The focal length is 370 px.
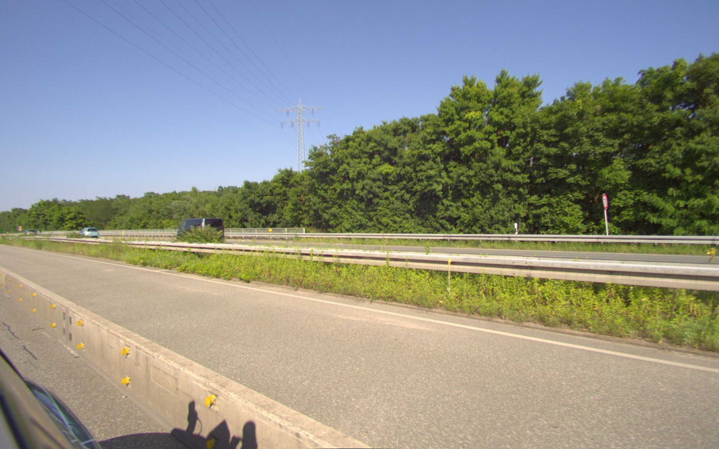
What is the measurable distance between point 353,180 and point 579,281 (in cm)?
2626

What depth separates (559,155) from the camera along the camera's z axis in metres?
22.8

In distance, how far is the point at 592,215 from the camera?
22.9 metres

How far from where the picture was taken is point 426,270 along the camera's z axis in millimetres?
7849

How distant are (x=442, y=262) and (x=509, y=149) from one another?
18413 millimetres

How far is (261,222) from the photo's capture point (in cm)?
4104

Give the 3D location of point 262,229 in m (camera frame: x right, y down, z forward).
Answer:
(-10.26, 0.72, 41.96)

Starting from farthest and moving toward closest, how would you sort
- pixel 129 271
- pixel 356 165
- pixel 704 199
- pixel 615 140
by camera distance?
pixel 356 165 → pixel 615 140 → pixel 704 199 → pixel 129 271

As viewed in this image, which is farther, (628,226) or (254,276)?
(628,226)

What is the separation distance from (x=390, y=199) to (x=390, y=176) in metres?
1.80

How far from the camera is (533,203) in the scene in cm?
2359

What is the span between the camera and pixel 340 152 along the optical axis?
3047 cm

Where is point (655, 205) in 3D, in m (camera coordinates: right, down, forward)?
(15.30, -0.88, 18.96)

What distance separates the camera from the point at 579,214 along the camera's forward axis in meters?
21.5

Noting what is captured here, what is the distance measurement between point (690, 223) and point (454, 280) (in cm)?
1732

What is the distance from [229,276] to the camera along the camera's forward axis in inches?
426

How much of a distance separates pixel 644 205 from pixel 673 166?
3.17m

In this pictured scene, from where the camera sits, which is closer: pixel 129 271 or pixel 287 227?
pixel 129 271

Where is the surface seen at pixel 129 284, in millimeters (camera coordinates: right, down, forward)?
(-6195, 1635, 10316)

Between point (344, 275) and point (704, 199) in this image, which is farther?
point (704, 199)

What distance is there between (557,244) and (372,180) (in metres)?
15.3

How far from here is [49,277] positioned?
39.8 feet

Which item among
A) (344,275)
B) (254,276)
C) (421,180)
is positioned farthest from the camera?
(421,180)
